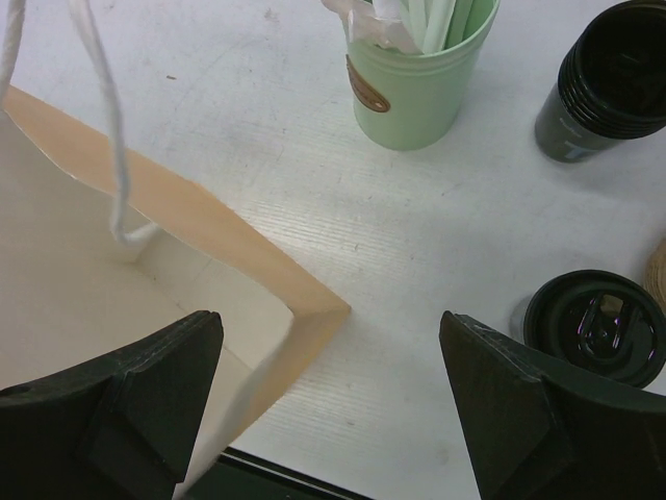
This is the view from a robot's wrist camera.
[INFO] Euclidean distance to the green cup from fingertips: 21.8 cm
